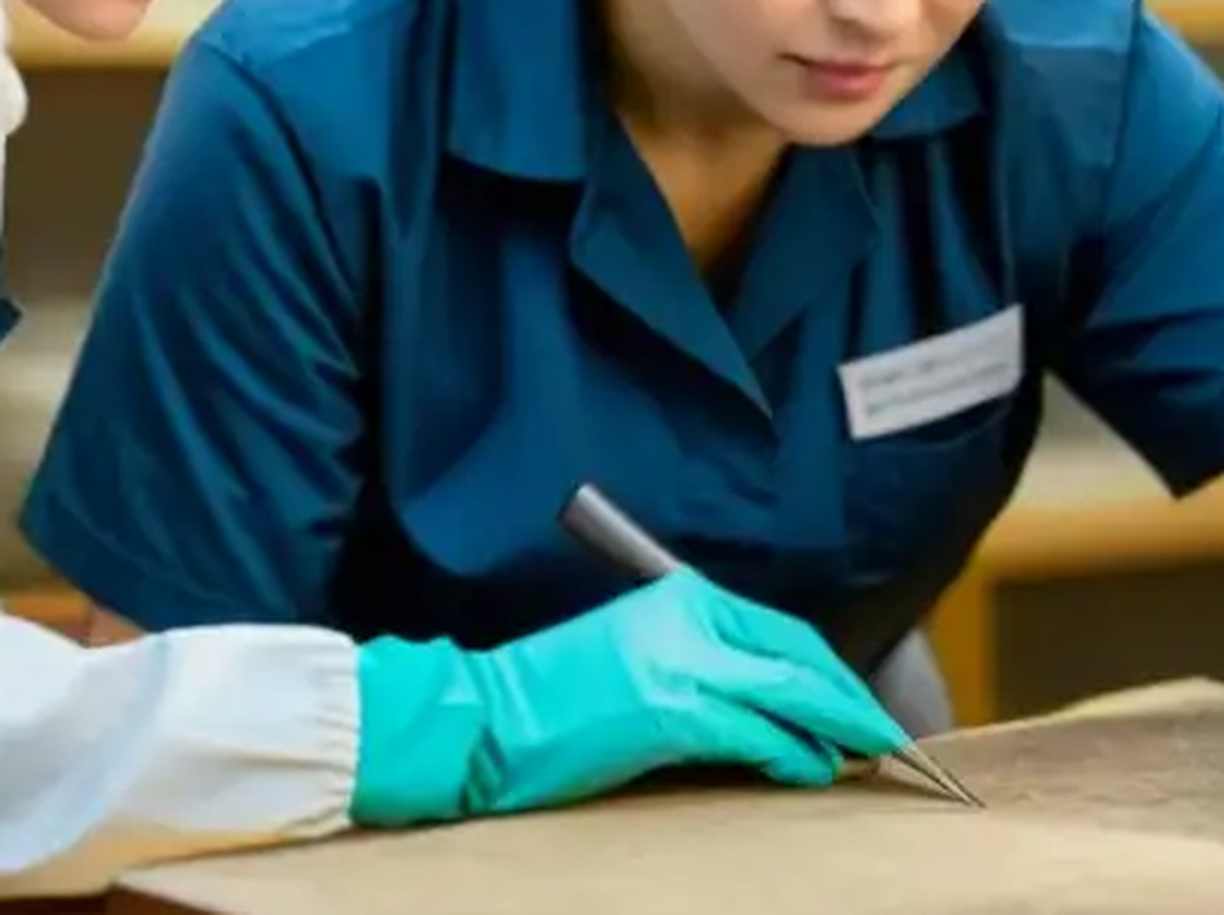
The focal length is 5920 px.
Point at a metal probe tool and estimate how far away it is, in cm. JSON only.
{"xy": [665, 563], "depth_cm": 202.5}
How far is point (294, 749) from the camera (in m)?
1.820
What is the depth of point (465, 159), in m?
2.163
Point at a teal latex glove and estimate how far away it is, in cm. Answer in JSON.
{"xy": [609, 710], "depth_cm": 186.2}
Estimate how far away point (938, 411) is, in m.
2.276
